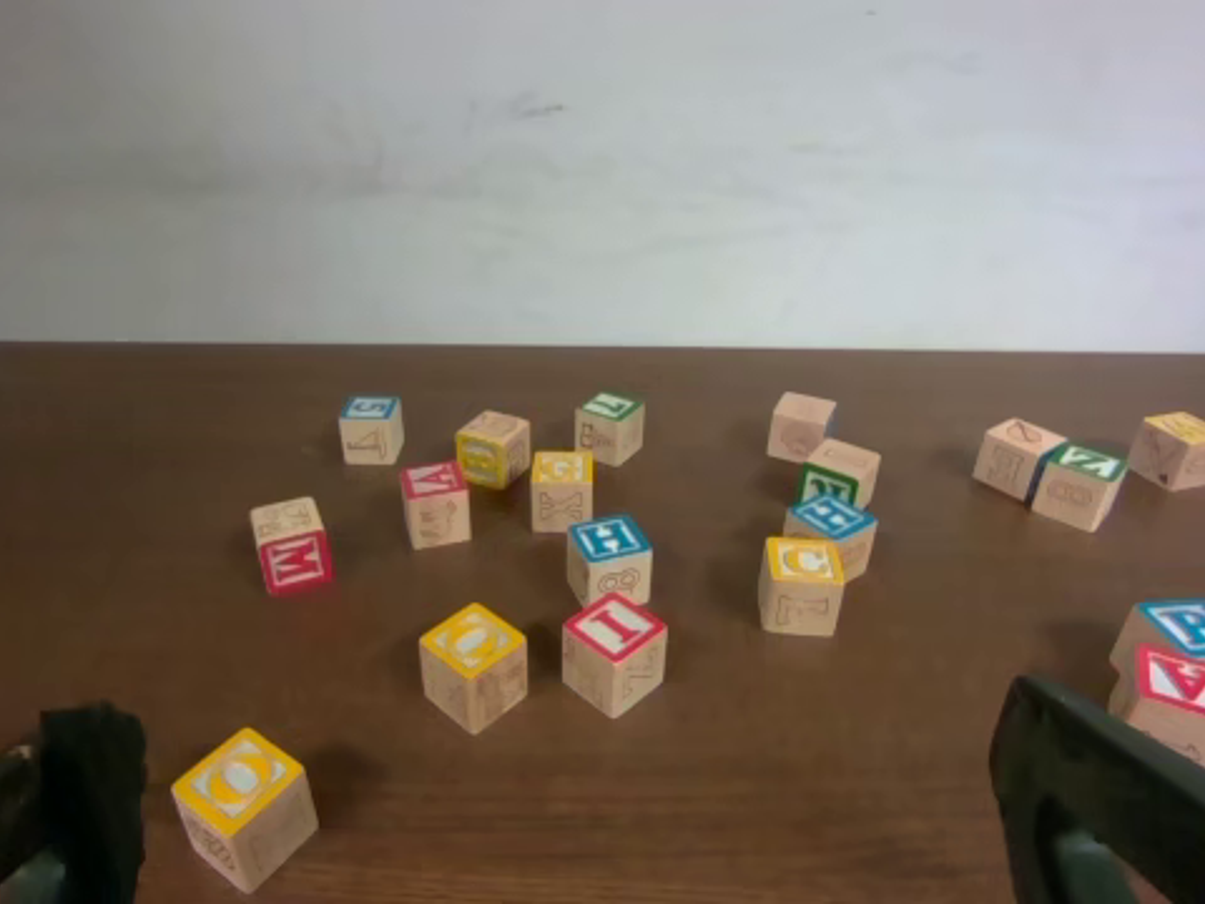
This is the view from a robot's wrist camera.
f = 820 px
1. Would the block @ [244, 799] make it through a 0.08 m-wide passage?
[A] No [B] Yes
B
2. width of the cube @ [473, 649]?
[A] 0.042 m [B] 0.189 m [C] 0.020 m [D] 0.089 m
A
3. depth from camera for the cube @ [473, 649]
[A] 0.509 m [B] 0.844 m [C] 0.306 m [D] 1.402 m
C
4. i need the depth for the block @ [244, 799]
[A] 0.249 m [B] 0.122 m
A
